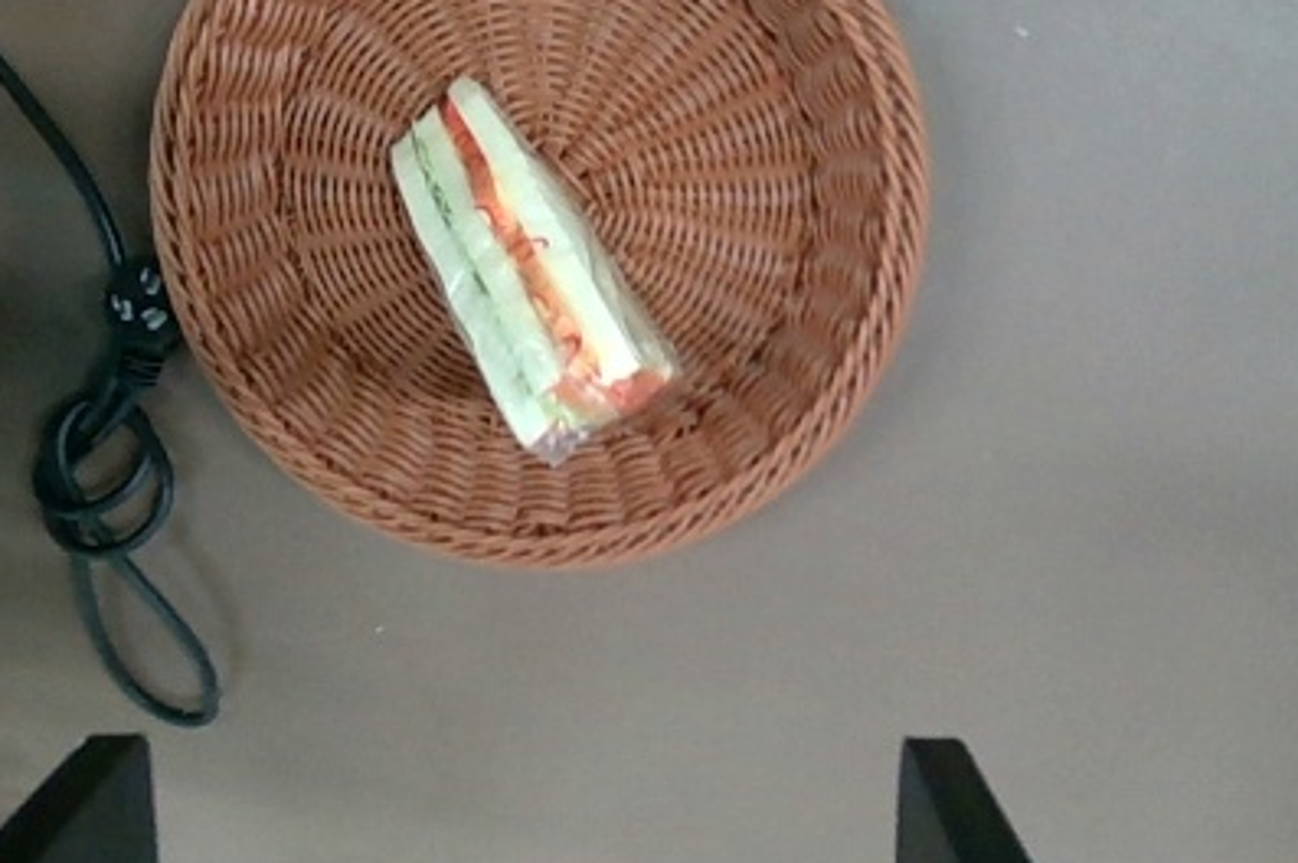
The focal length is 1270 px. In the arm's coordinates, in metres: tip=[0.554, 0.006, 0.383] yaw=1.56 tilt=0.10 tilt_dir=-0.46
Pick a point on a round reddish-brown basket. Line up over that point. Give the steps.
Round reddish-brown basket: pixel (662, 14)
Going straight down, the gripper lands at: (626, 283)
Error right in the image ≈ 0.012 m
Error up in the image ≈ 0.095 m
Image right, in the arm's axes = (cos(yaw), sin(yaw)) = (cos(1.56), sin(1.56)) = (0.011, 1.000)
Image up, in the arm's axes = (-sin(yaw), cos(yaw)) = (-1.000, 0.011)
Move = error right * image right + error up * image up = 0.012 * (0.011, 1.000) + 0.095 * (-1.000, 0.011) = (-0.095, 0.013) m
Target = tip + move = (0.554, 0.006) + (-0.095, 0.013) = (0.459, 0.019) m
Length of the move = sqrt((-0.095)^2 + 0.013^2) = 0.096 m
Lined up before the move (within 0.02 m)? 0.096 >= 0.02, so no
